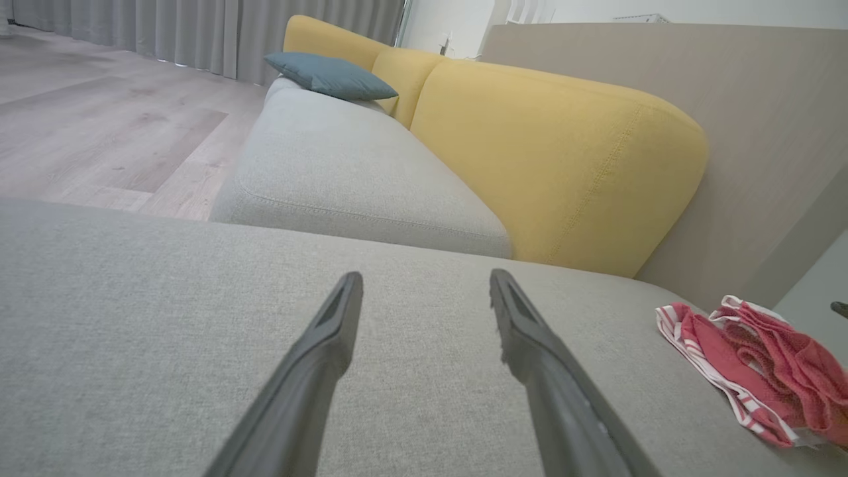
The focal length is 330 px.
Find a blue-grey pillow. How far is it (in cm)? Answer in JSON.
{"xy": [328, 75], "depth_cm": 143.3}
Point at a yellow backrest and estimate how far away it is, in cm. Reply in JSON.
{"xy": [575, 151], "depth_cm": 63.0}
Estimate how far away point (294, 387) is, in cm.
6.4
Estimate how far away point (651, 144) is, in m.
0.575
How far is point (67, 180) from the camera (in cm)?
88.8
